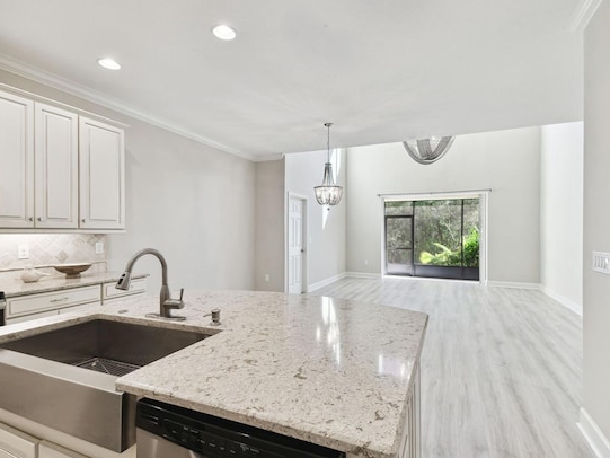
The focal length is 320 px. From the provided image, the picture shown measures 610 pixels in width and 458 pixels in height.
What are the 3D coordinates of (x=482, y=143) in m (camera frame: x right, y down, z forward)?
(4.46, -2.14, 7.87)

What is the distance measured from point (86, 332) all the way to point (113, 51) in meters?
2.15

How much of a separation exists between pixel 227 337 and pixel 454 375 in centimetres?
259

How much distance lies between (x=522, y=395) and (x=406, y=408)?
253cm

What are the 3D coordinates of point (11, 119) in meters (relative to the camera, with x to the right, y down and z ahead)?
(-2.16, -0.81, 2.40)

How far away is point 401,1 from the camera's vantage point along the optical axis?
1.93m

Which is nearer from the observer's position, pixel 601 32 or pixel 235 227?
pixel 601 32

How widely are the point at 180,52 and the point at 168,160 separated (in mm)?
1910

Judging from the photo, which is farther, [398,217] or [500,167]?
[398,217]

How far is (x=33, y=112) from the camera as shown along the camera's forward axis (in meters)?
2.52

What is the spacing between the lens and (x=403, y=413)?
0.72m

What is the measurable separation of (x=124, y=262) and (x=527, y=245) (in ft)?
26.9

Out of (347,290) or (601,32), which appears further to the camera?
(347,290)

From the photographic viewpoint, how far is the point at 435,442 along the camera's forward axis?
202cm

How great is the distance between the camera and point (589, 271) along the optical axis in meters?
1.94

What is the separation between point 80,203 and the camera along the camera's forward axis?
113 inches

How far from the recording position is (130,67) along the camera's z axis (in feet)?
9.03

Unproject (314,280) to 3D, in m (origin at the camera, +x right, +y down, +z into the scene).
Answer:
(0.21, 1.15, 7.12)

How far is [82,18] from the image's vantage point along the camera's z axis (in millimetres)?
2148

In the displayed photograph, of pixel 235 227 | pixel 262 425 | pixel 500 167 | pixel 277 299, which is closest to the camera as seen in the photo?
pixel 262 425

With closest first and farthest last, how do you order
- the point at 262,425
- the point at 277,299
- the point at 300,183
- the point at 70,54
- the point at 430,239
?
the point at 262,425 → the point at 277,299 → the point at 70,54 → the point at 300,183 → the point at 430,239

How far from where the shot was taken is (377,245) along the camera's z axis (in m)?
8.98

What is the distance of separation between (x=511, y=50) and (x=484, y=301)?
192 inches
